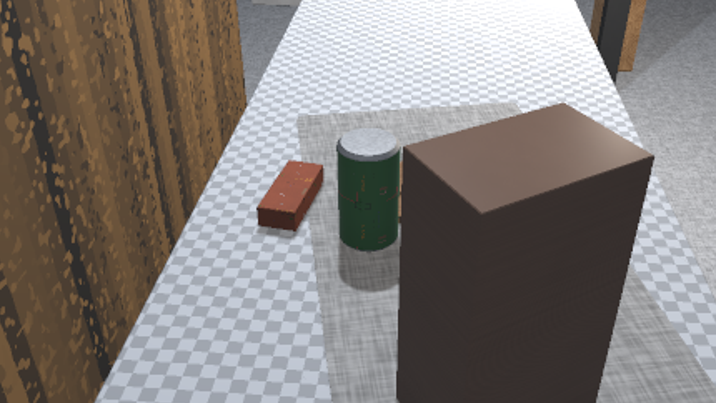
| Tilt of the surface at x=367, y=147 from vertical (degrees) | 89° |
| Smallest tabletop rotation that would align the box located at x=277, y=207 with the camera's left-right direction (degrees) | 75° |
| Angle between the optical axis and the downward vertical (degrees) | 56° |
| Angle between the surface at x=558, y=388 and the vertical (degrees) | 0° |
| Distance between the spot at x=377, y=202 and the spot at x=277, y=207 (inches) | 5 inches |
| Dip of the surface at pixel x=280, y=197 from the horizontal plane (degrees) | 0° |
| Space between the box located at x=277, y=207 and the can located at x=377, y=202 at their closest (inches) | 2 inches |
